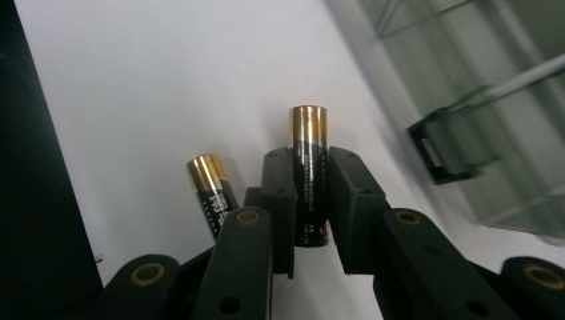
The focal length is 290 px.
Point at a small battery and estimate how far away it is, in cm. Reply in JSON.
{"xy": [207, 172], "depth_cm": 11.3}
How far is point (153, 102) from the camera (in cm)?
13.4
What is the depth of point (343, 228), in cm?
8.0
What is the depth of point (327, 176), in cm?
9.6
